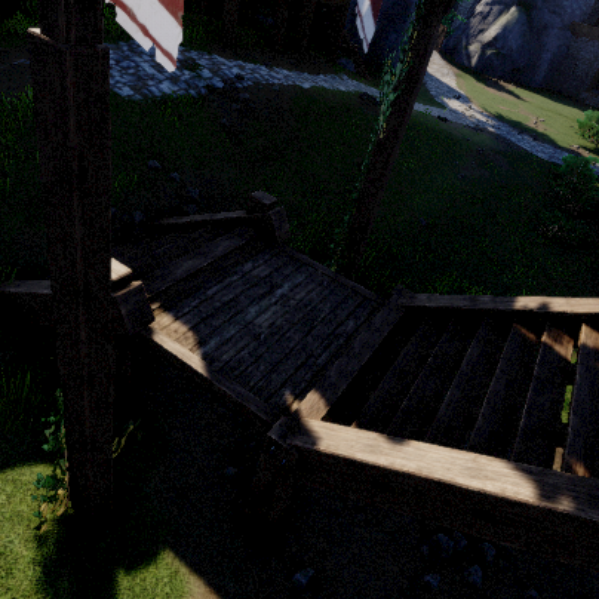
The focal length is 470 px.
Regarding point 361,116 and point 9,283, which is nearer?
point 9,283

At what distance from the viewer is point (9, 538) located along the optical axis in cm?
478

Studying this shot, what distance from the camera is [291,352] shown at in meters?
6.03

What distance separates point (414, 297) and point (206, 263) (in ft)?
10.2

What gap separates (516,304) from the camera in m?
6.16

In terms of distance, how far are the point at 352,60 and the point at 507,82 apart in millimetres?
24609

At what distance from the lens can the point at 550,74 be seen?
42.3 m

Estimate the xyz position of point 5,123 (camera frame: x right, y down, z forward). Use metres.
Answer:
(-5.81, -3.50, 9.22)

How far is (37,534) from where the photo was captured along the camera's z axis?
491 cm

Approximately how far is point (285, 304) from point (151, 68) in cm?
894

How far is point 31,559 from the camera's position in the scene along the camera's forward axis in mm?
4710

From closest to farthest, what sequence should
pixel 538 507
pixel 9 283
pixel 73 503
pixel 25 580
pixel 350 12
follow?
pixel 538 507, pixel 25 580, pixel 73 503, pixel 9 283, pixel 350 12

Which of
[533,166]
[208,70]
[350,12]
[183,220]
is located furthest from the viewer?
[350,12]

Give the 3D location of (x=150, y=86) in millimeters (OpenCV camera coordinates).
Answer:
(-3709, -5320, 11464)

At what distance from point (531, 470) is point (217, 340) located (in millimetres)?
3622

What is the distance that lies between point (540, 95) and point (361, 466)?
146ft

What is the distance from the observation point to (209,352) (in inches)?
226

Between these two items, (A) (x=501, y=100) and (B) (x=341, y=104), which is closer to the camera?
(B) (x=341, y=104)

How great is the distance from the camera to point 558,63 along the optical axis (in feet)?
137

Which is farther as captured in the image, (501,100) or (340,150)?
(501,100)

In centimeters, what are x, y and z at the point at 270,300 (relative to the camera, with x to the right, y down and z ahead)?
(-40, -1, 672)

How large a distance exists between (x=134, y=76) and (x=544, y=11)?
4418cm

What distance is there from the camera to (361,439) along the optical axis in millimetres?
4586
